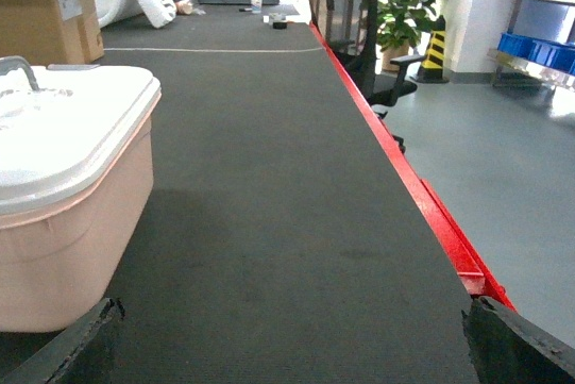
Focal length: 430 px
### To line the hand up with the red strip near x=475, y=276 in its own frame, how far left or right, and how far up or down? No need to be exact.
You'd move 23 centimetres right and 22 centimetres down.

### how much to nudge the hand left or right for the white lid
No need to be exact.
My estimate is 17 centimetres left.

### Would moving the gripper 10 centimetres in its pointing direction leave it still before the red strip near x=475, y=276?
yes

